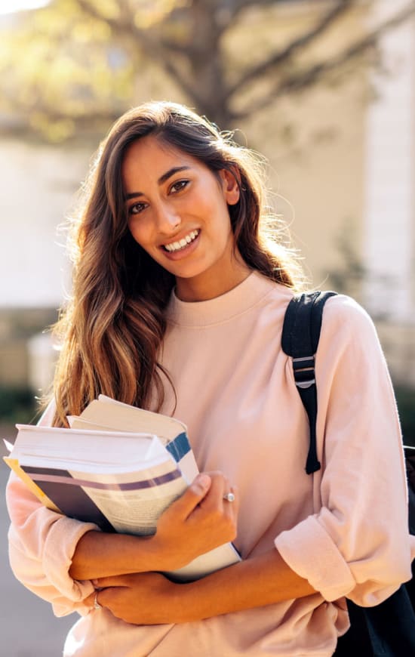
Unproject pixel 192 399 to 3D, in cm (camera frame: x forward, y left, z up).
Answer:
(188, 3, -17)

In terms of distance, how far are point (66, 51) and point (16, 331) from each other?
3.51 m

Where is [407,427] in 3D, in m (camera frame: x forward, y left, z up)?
(6.36, -1.60, -0.79)

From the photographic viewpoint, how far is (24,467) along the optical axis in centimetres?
152

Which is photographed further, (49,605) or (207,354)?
(49,605)

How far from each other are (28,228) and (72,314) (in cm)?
949

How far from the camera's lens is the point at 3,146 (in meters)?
9.83

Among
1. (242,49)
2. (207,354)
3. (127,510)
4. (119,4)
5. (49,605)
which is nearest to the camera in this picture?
(127,510)

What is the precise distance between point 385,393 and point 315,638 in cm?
53

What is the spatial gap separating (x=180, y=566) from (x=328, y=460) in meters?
0.36

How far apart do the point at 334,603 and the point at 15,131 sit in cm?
742

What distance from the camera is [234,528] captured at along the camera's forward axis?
1500 mm

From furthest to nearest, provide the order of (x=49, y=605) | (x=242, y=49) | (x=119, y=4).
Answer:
1. (x=242, y=49)
2. (x=119, y=4)
3. (x=49, y=605)

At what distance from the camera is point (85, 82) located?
7594 millimetres

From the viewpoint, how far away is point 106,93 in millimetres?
7789

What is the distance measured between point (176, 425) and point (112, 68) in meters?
6.99

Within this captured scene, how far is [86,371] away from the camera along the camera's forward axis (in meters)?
2.03

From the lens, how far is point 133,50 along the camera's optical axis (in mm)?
6914

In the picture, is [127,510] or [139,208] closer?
[127,510]

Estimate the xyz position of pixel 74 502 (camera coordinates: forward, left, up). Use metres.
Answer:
(1.66, 0.28, -0.36)

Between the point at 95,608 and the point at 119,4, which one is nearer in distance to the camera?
the point at 95,608

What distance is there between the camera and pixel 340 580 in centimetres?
154

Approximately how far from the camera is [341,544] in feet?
5.05
